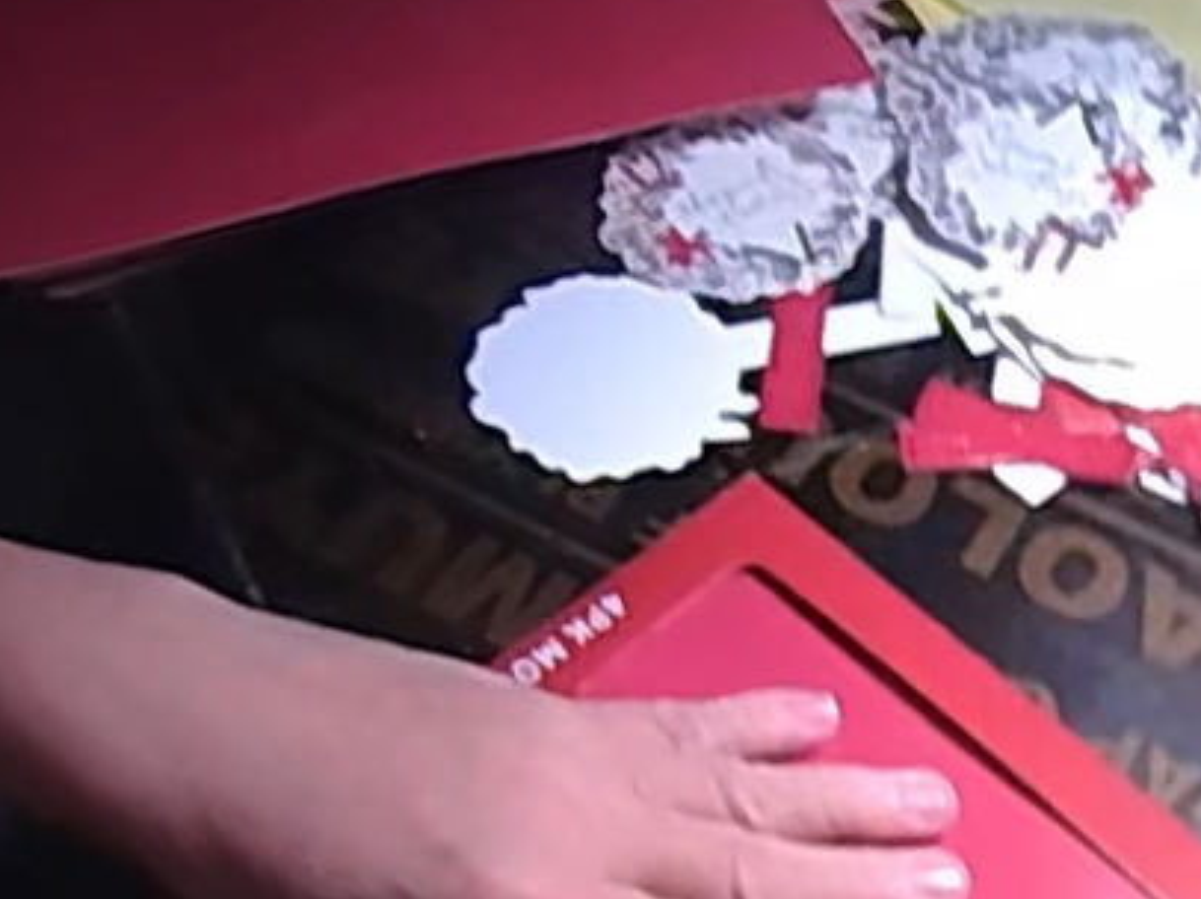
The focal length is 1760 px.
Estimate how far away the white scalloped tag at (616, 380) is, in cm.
46.9
